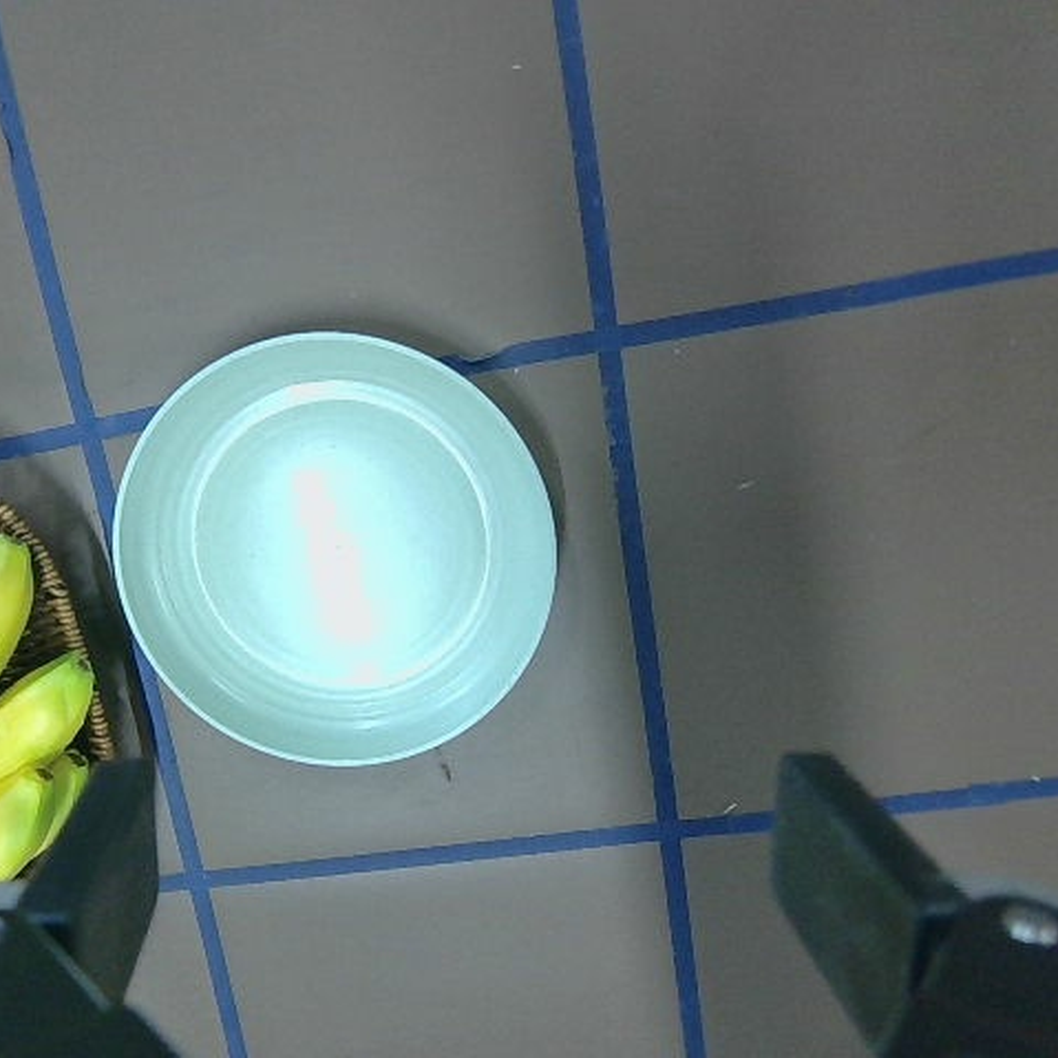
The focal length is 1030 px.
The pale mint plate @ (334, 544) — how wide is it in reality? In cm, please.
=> 19.6
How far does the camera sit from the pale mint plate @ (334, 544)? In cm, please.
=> 47.0
